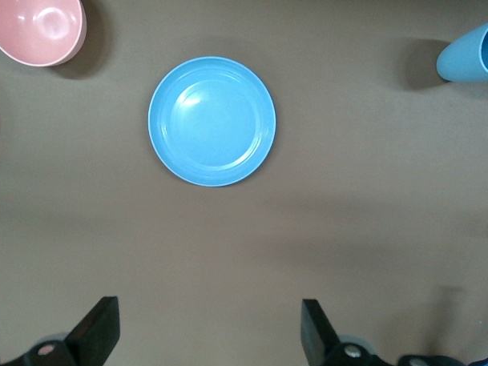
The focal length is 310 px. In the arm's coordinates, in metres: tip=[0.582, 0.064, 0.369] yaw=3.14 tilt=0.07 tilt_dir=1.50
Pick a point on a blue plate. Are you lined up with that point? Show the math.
Blue plate: pixel (212, 122)
Spot straight below the gripper: (226, 189)
Offset right in the image ~ -0.020 m
Offset up in the image ~ 0.112 m
Image right, in the arm's axes = (cos(yaw), sin(yaw)) = (cos(3.14), sin(3.14)) = (-1.000, 0.002)
Image up, in the arm's axes = (-sin(yaw), cos(yaw)) = (-0.002, -1.000)
Move = offset right * image right + offset up * image up = -0.020 * (-1.000, 0.002) + 0.112 * (-0.002, -1.000) = (0.020, -0.112) m
Goal = tip + move = (0.582, 0.064) + (0.020, -0.112) = (0.602, -0.048) m
Length of the move = sqrt(0.020**2 + (-0.112)**2) = 0.114 m
Lined up (within 0.02 m)? 0.114 >= 0.02, so no
